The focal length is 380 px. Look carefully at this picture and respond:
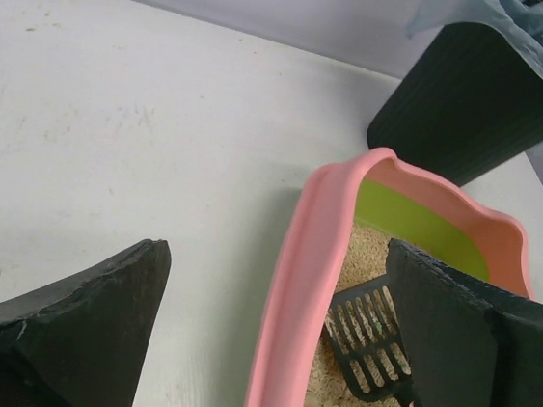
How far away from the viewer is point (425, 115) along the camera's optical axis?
521 millimetres

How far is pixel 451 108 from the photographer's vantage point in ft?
1.597

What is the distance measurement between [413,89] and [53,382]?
21.94 inches

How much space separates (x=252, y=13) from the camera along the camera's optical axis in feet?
2.145

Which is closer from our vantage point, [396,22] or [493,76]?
[493,76]

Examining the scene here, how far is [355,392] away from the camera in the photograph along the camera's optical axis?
1.172 ft

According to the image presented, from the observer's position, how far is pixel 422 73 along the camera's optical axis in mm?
516

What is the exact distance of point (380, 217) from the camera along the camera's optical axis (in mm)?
514

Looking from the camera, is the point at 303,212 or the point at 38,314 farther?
the point at 303,212

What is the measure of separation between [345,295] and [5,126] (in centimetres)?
41.6

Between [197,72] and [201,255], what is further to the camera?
[197,72]

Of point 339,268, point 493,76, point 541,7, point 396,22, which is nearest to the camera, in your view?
point 339,268

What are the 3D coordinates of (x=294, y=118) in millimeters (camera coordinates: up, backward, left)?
(135, -596, -37)

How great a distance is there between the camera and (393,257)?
0.456 ft

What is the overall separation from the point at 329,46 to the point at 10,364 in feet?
2.496

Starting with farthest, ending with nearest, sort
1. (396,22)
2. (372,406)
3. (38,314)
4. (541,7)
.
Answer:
(396,22) > (541,7) > (372,406) > (38,314)

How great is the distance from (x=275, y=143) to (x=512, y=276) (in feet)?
1.122

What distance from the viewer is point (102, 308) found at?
3.85 inches

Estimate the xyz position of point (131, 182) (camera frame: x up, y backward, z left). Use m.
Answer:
(0.024, -0.433, 0.160)

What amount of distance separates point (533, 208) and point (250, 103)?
601mm

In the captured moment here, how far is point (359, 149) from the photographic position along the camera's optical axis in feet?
2.033

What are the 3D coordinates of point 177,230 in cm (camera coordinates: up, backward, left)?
(-3.0, -42.6, 10.5)

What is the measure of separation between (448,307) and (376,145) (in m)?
0.548
